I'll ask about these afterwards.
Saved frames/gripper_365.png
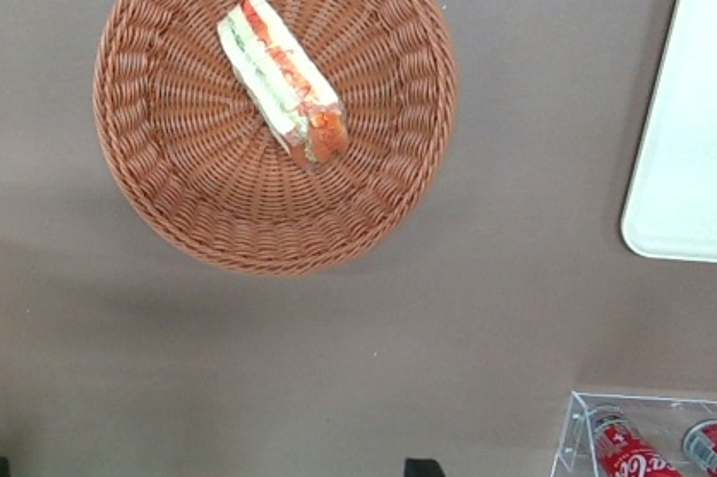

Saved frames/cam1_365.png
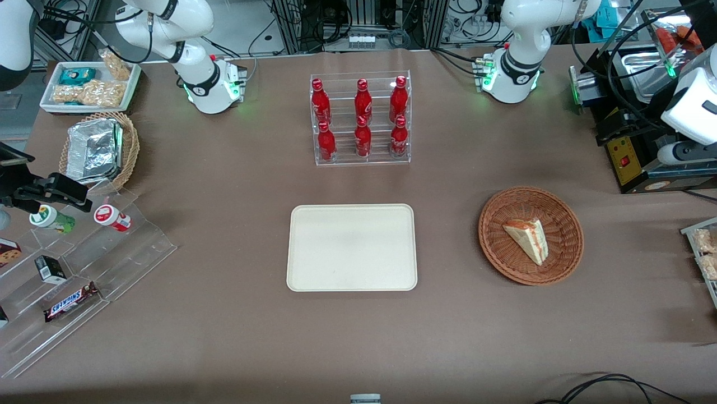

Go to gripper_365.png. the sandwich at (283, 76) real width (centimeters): 5
